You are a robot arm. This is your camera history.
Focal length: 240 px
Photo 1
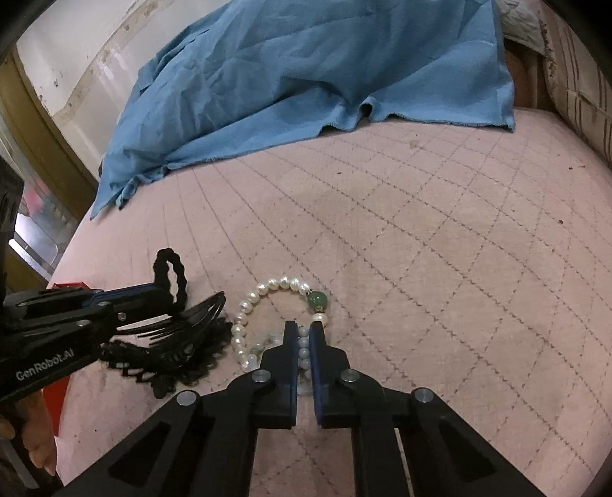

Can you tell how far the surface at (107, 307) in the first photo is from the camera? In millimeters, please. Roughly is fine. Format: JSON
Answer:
{"answer_mm": 101}
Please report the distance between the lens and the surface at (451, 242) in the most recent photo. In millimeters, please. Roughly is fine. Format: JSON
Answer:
{"answer_mm": 139}
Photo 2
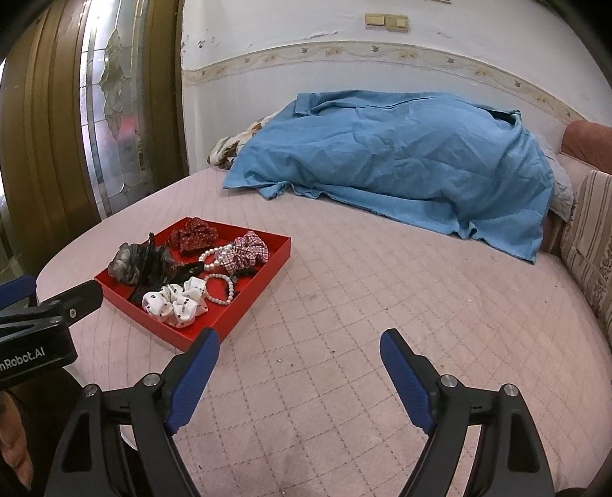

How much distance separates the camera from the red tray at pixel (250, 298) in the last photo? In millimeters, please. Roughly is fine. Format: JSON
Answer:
{"answer_mm": 293}
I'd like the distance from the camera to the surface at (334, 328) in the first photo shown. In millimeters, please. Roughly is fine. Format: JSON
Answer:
{"answer_mm": 132}
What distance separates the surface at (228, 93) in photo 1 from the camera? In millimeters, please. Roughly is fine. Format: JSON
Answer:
{"answer_mm": 323}
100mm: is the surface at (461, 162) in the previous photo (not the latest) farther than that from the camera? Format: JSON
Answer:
{"answer": true}
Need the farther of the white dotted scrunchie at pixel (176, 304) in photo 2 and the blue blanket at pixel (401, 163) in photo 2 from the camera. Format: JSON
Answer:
{"answer": "blue blanket"}
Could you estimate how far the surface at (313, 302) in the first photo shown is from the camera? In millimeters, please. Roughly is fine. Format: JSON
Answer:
{"answer_mm": 143}
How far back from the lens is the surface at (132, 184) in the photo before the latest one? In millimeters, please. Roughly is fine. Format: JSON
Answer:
{"answer_mm": 452}
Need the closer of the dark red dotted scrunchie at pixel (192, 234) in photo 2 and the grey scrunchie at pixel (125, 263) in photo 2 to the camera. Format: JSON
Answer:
{"answer": "grey scrunchie"}
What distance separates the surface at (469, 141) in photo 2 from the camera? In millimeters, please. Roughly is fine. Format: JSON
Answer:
{"answer_mm": 467}
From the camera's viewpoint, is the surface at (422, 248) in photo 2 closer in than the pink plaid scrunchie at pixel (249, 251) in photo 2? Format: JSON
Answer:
{"answer": false}
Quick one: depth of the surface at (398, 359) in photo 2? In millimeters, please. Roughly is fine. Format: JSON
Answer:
{"answer_mm": 86}
